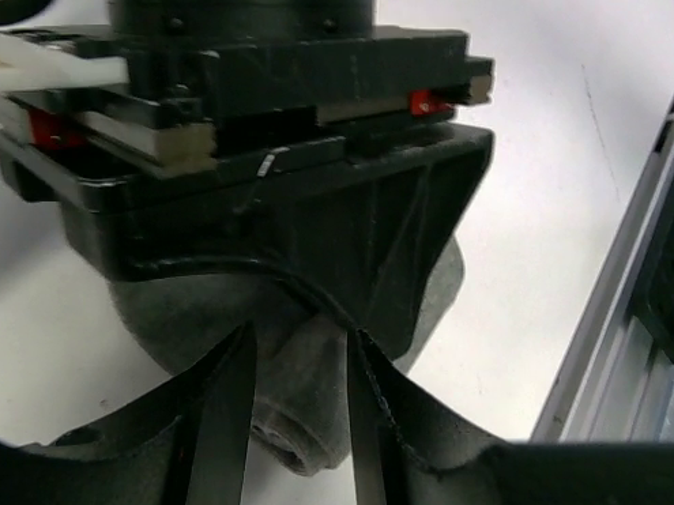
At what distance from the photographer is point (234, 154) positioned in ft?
0.29

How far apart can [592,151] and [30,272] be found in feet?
1.09

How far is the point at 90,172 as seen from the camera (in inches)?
3.12

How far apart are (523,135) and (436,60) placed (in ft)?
0.74

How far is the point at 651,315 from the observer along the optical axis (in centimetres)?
31.8

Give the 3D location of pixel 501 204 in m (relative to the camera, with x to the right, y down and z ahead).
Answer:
(0.087, -0.025, 0.287)

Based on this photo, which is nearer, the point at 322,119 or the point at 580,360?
the point at 322,119

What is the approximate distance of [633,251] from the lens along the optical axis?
0.34m

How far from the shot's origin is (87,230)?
0.08 metres

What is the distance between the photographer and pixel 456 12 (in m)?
0.31

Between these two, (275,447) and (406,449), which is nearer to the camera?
(406,449)

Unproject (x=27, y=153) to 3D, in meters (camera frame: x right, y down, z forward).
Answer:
(-0.055, -0.018, 0.093)

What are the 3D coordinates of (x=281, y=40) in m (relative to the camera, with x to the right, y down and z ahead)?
(-0.009, -0.035, 0.089)

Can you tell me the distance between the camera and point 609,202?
1.140 feet

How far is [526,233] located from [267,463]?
7.40 inches

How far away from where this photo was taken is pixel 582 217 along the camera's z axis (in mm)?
326

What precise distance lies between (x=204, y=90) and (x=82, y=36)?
35 mm

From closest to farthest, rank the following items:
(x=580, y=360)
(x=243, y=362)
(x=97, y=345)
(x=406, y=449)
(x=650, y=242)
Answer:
(x=406, y=449) < (x=243, y=362) < (x=97, y=345) < (x=580, y=360) < (x=650, y=242)

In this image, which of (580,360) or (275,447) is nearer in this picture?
(275,447)

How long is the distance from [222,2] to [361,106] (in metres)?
0.03

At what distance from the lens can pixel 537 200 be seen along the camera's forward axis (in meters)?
0.31

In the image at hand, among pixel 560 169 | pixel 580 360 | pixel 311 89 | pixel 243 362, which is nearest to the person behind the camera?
pixel 311 89

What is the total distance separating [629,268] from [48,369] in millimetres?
327
